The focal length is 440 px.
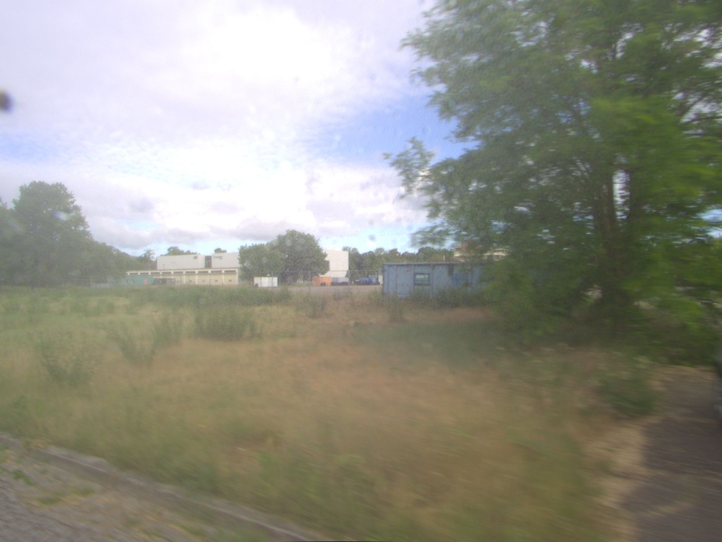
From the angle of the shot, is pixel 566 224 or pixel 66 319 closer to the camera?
pixel 566 224

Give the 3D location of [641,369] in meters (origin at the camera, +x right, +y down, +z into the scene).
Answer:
(3.31, 1.12, 5.41)

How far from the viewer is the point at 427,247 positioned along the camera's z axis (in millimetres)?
7308

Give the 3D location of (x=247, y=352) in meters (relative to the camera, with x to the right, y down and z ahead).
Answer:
(-2.20, 1.52, 8.44)

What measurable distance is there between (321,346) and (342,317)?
5456 mm

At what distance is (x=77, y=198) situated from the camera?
4821cm

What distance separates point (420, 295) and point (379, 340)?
8096mm

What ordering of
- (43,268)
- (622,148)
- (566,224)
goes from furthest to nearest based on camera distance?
(43,268) → (566,224) → (622,148)

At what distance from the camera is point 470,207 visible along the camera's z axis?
281 inches

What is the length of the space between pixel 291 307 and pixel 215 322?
7127 mm

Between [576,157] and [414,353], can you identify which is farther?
[414,353]

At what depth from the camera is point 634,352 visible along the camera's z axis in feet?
19.5

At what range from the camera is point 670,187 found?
13.8ft

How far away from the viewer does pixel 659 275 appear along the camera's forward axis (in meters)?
4.70

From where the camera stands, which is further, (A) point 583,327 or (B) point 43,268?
(B) point 43,268

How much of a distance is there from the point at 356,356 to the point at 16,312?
16.2m

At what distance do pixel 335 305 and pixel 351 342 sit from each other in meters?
8.28

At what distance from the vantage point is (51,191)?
44275mm

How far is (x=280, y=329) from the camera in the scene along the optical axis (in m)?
11.9

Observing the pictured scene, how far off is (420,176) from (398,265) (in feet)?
32.9

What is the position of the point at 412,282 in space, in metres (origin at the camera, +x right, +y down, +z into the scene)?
(2.04, 0.46, 17.93)

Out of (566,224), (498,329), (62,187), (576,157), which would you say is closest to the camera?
(576,157)

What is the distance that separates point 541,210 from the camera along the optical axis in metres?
7.25
